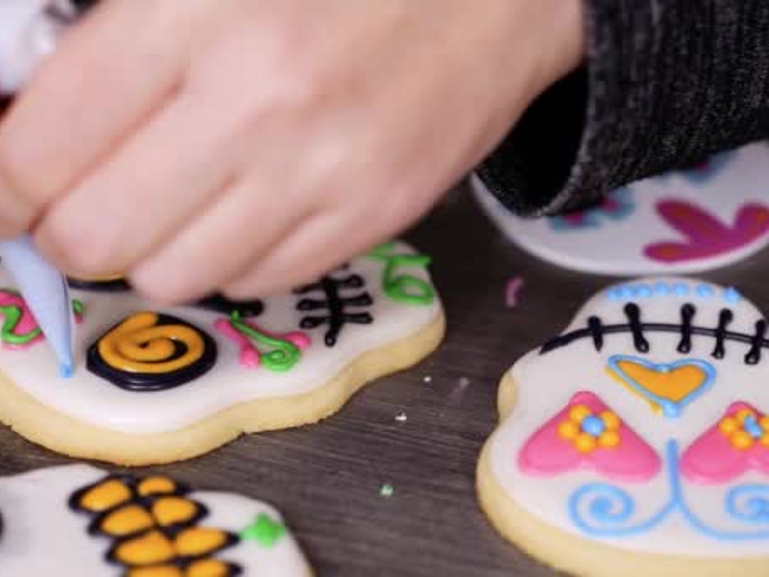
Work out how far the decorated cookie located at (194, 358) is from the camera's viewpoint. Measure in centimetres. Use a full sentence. The decorated cookie located at (194, 358) lies at roughly 38.1 cm from the camera.
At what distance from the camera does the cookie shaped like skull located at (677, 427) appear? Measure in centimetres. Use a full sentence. Seen from the camera, the cookie shaped like skull located at (677, 427) lies at a depth of 36.6 cm.
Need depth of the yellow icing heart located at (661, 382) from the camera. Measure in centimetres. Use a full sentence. Measured from the camera, the yellow icing heart located at (661, 382) is 37.5 cm away.
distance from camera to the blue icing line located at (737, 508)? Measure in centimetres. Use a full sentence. The camera sees the blue icing line located at (737, 508) at a depth of 34.8 cm.
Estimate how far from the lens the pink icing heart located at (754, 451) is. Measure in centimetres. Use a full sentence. By my estimate, the pink icing heart located at (754, 451) is 35.6 cm from the camera.
